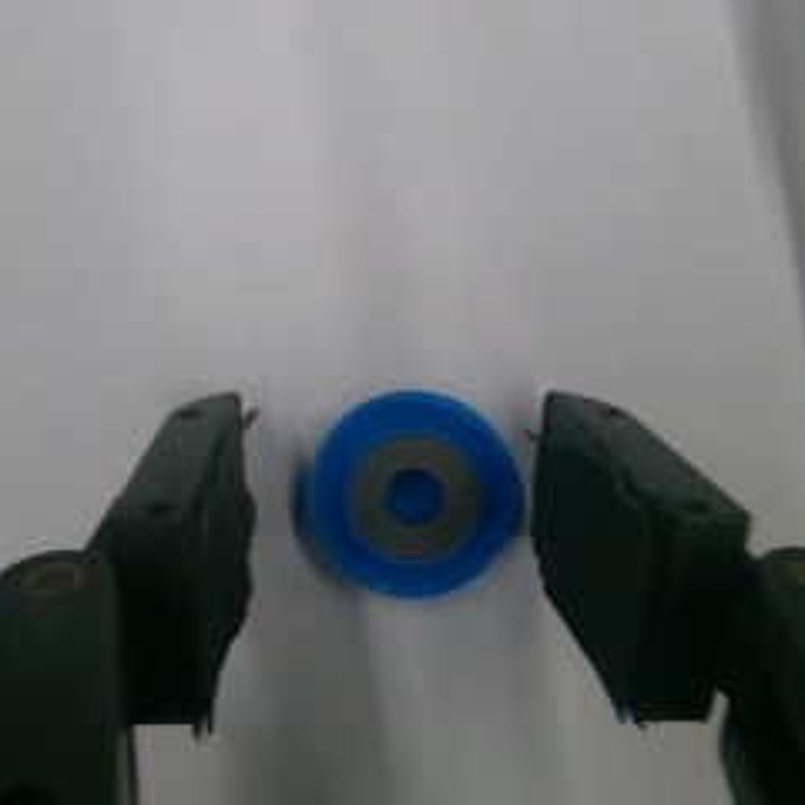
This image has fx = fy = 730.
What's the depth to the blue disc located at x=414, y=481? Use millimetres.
103
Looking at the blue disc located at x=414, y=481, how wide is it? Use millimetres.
29
